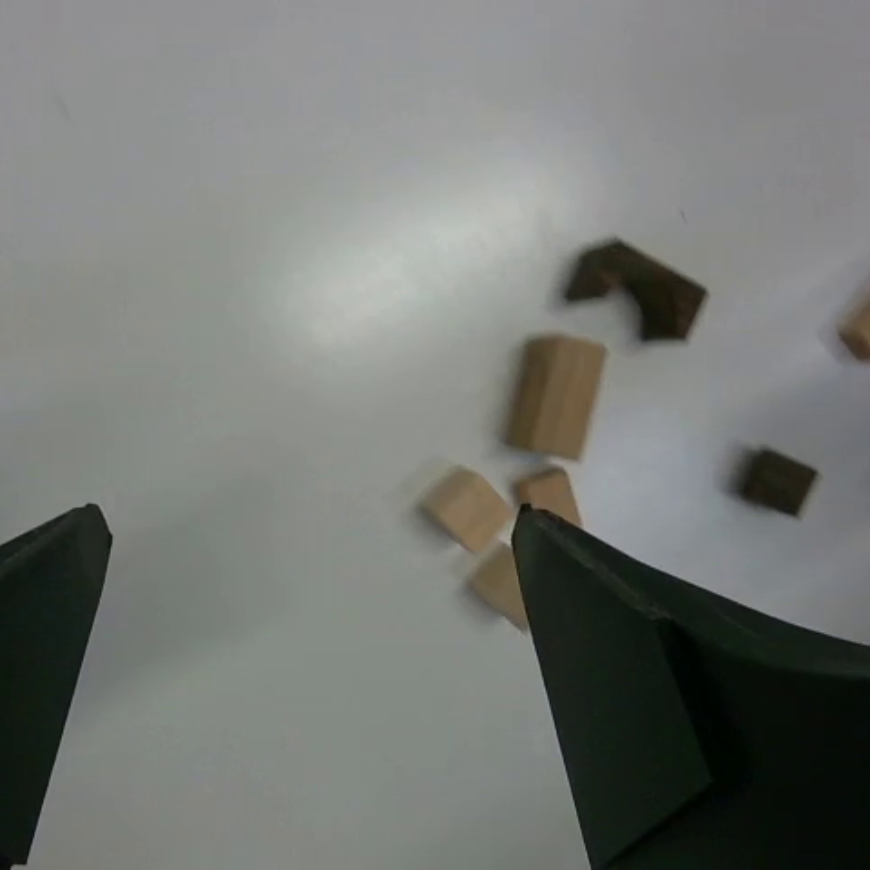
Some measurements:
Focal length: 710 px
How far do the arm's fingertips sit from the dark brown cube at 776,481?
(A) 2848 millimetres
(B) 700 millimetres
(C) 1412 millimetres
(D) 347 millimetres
(D)

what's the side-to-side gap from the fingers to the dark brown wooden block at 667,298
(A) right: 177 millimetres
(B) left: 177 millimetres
(A)

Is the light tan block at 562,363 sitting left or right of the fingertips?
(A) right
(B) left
(A)

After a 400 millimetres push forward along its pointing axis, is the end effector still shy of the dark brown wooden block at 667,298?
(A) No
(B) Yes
(A)

